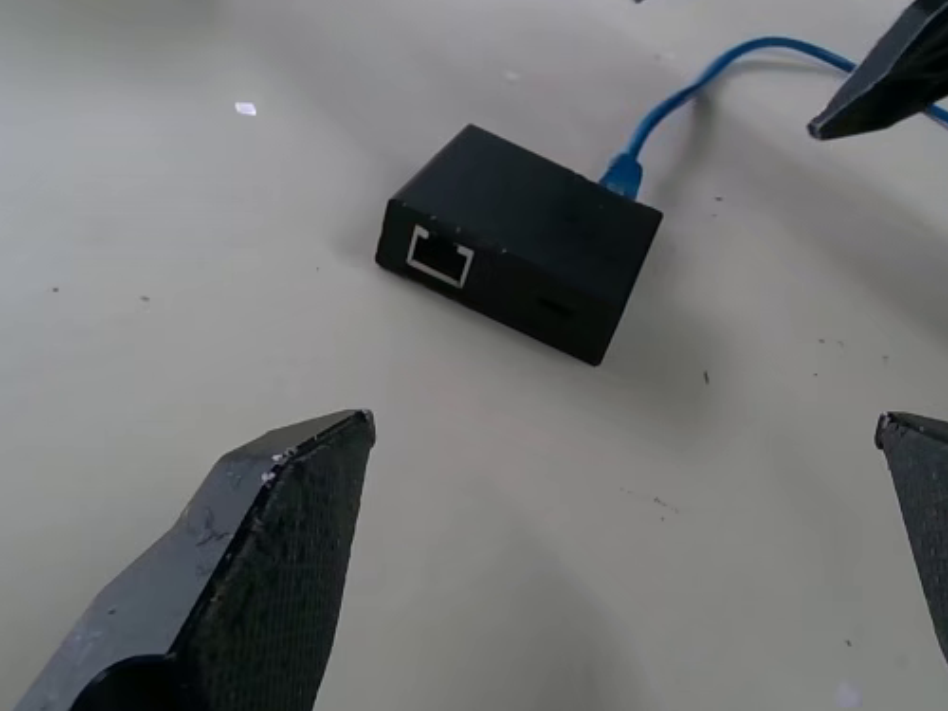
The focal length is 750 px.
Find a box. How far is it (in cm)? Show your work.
Pixel: (522, 241)
Edges: (404, 185), (629, 290)
Apparent size = √((629 - 404)² + (290 - 185)²) = 248 px
Real size ≈ 5.5 cm
Distance from the camera = focal length · real size / apparent size = 750 · 5.5 / 248 = 16.6 cm
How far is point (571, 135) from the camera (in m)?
0.232
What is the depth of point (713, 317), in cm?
19.8
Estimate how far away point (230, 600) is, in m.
0.062
